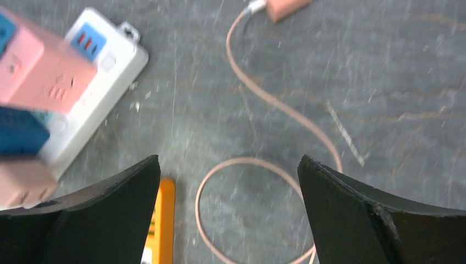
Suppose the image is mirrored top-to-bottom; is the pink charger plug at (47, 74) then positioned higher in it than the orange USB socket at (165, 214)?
no

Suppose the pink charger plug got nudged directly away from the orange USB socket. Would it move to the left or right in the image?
left

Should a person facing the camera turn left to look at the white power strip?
no

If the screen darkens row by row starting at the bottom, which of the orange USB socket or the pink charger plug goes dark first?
the orange USB socket

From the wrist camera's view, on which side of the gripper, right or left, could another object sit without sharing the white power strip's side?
right

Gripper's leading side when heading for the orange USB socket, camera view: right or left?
left

